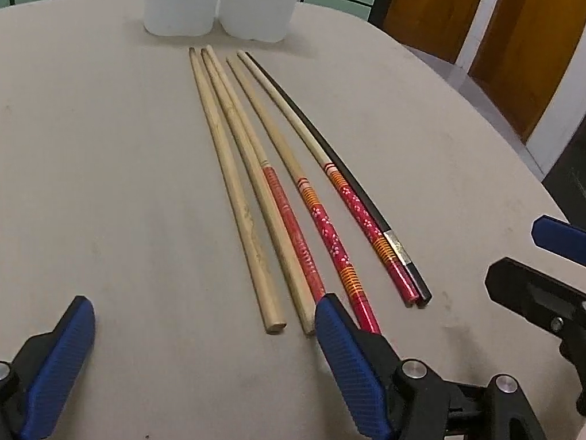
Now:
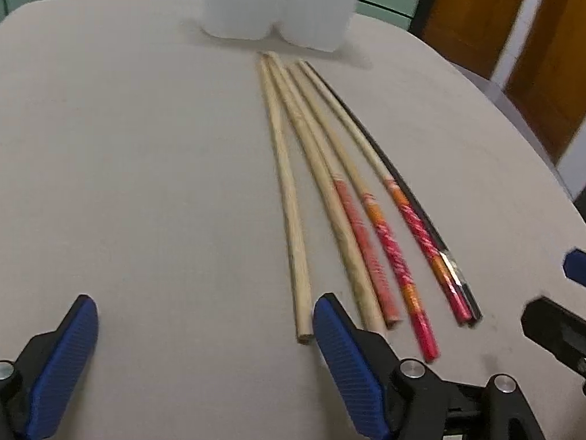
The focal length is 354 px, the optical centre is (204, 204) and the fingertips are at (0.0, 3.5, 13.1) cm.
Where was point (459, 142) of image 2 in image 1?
[409, 123]
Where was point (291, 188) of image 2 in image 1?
[235, 179]
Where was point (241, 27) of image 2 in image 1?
[183, 24]
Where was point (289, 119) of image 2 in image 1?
[222, 110]
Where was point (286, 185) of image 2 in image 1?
[230, 176]
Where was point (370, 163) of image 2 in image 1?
[308, 148]
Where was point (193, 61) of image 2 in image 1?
[132, 61]
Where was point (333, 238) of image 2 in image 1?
[263, 224]
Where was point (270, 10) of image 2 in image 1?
[212, 5]
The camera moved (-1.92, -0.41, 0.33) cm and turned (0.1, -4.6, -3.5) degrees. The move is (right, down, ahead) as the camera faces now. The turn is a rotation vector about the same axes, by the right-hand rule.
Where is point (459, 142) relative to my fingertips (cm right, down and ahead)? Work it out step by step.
Match in image 1: (409, 123)
Lens distortion: too large to triangulate
Estimated depth ~ 23.0 cm
Right of the camera ~ 20.9 cm
Down from the camera ~ -5.1 cm
From the fingertips = (right, down, depth) - fingertips = (20.9, -5.1, 23.0) - (0.0, 3.5, 13.1) = (20.9, -8.6, 9.9) cm
Between the fingers? no
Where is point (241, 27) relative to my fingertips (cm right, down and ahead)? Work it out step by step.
Match in image 1: (183, 24)
Lens distortion: too large to triangulate
Estimated depth ~ 28.8 cm
Right of the camera ~ 3.3 cm
Down from the camera ~ -15.9 cm
From the fingertips = (right, down, depth) - fingertips = (3.3, -15.9, 28.8) - (0.0, 3.5, 13.1) = (3.3, -19.4, 15.7) cm
Between the fingers? no
